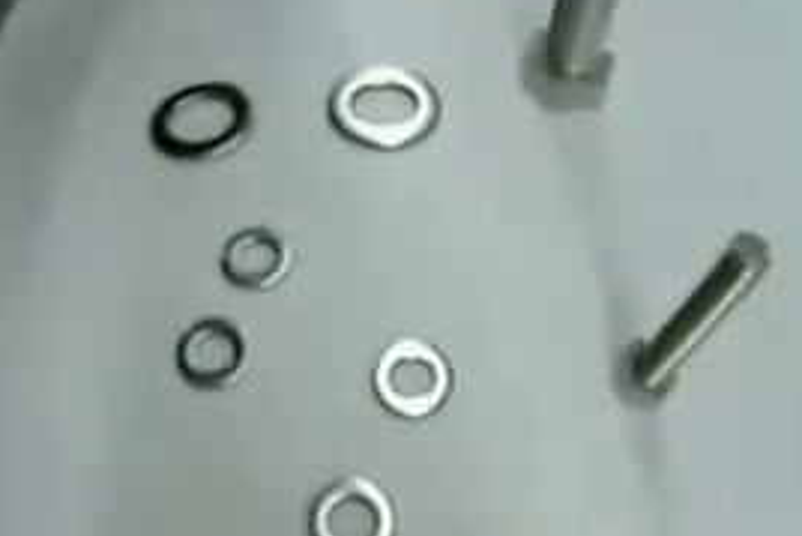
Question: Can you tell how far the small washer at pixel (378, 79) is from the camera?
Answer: 20.3cm

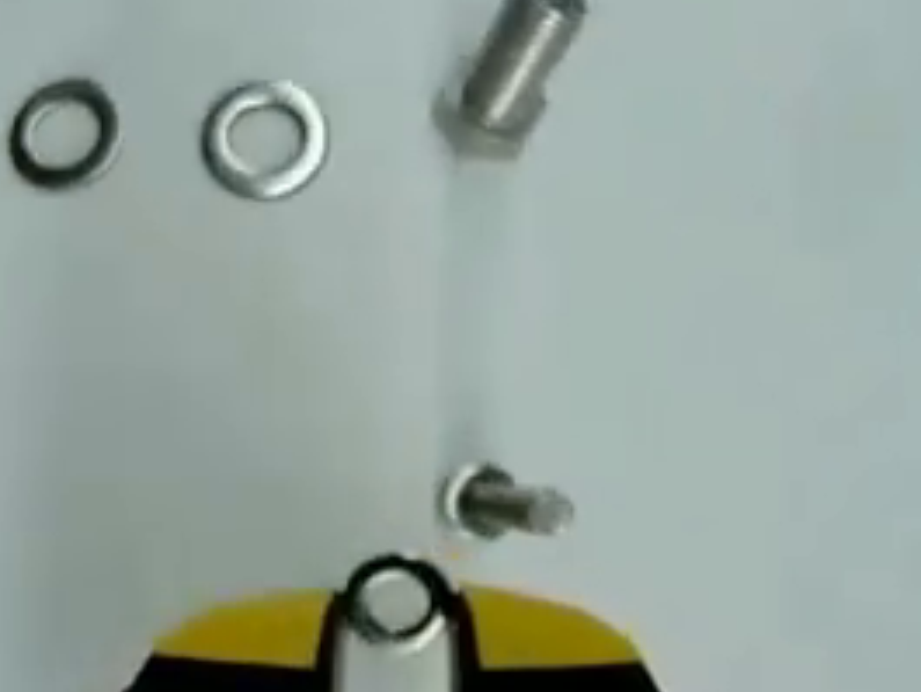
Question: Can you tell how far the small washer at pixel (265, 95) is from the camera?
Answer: 20.9cm

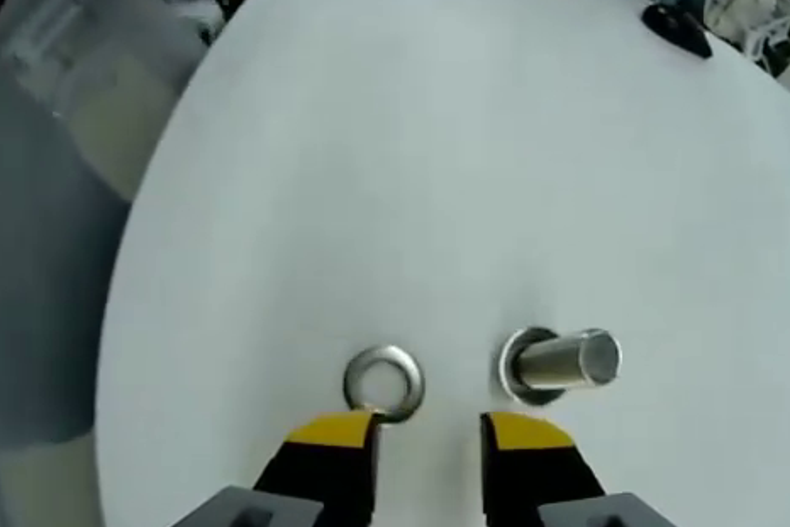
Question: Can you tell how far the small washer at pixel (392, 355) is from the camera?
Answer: 15.5cm

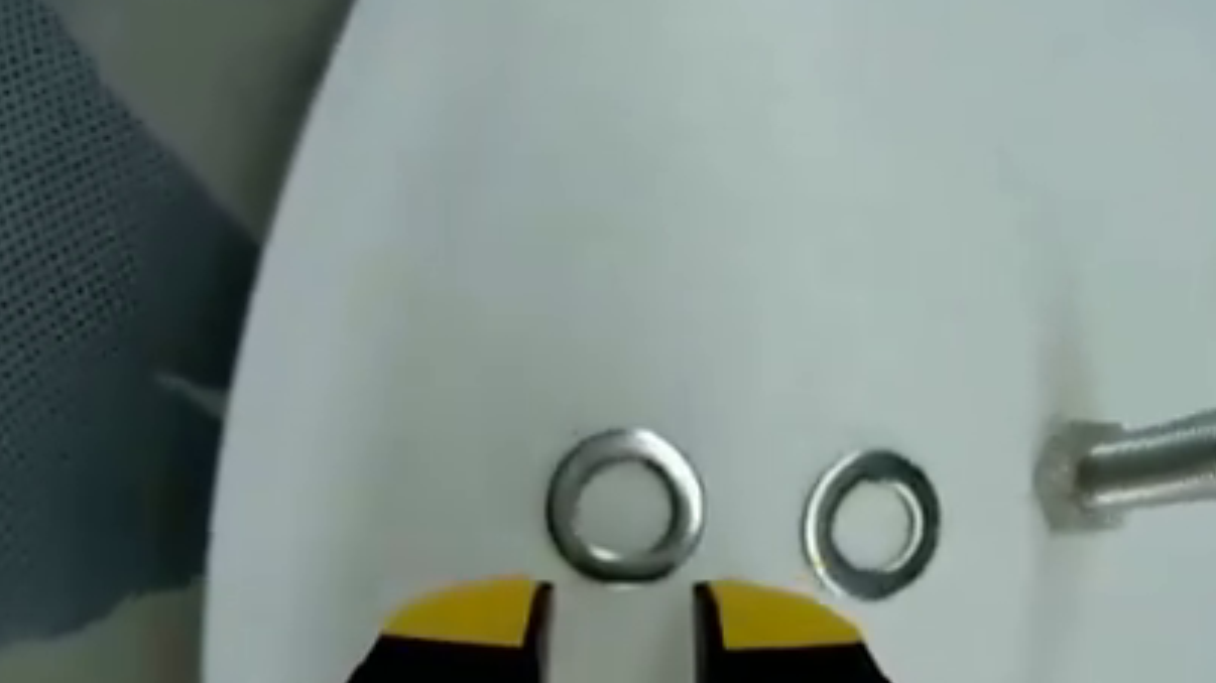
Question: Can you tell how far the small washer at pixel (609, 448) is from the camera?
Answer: 14.3cm

